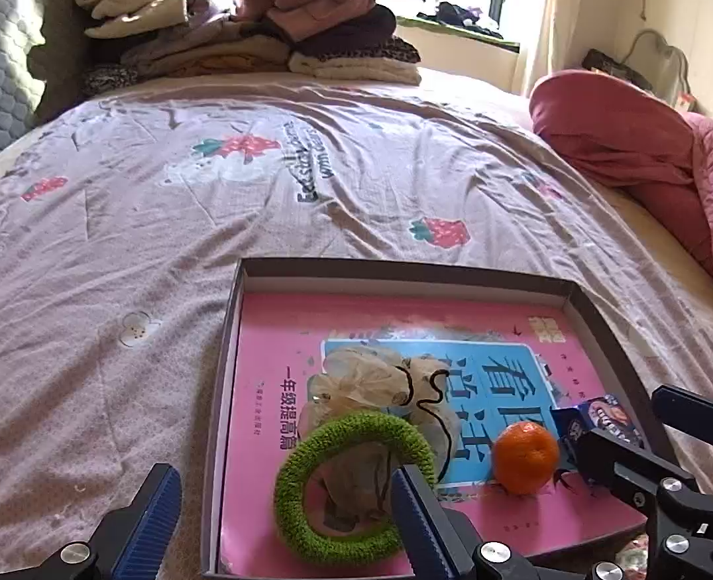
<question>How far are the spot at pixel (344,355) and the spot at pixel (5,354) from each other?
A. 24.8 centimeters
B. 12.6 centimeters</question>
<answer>A</answer>
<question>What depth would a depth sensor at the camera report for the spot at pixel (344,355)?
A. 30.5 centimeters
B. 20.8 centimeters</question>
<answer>B</answer>
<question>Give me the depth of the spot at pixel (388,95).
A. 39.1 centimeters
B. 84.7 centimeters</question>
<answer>B</answer>
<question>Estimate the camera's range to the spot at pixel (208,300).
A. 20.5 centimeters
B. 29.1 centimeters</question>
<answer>B</answer>
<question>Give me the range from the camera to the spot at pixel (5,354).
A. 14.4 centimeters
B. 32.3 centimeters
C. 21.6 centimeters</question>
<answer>C</answer>
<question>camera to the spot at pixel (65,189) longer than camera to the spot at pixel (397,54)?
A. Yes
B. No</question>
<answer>B</answer>
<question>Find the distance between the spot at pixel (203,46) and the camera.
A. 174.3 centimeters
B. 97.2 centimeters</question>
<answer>B</answer>
